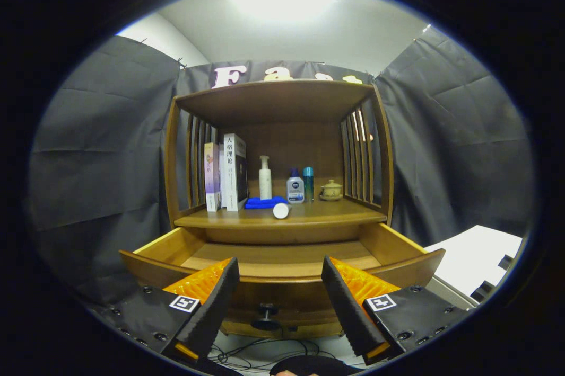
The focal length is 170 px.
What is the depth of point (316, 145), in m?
0.674
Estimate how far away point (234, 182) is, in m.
0.491
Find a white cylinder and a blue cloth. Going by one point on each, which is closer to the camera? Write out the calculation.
White cylinder: at (280, 209), depth ≈ 40.3 cm
Blue cloth: at (254, 204), depth ≈ 52.4 cm
Compare the depths: 40.3 < 52.4
Answer: white cylinder
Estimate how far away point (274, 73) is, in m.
1.162
